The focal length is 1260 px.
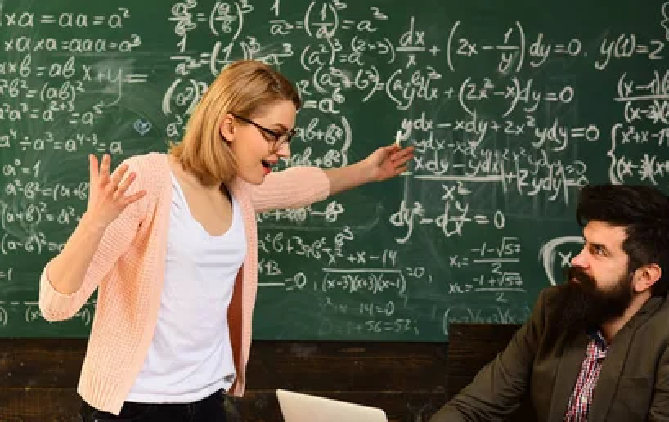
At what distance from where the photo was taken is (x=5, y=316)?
152 inches

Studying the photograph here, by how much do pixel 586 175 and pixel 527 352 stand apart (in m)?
1.20

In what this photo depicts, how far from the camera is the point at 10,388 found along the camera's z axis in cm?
389

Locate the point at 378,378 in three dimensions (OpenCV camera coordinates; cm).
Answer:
(14, 53, 393)

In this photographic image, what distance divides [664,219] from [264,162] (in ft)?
2.93

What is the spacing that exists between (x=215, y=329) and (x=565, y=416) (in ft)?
2.57

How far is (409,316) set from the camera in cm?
392

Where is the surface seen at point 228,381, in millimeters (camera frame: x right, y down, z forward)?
(-243, 390, 2854)

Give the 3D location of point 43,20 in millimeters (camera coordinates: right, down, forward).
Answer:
(-897, -587, 3869)

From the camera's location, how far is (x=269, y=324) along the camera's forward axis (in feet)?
12.8

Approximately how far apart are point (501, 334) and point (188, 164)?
874 mm

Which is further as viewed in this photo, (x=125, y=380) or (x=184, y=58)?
(x=184, y=58)

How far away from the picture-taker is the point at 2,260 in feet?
12.7

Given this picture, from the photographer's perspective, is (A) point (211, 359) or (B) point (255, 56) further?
(B) point (255, 56)

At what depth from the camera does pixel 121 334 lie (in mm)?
2611

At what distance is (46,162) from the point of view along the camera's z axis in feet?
12.7

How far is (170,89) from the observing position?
3894mm

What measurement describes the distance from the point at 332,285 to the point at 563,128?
0.87m

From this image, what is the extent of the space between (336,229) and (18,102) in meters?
1.06

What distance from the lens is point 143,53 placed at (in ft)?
12.8
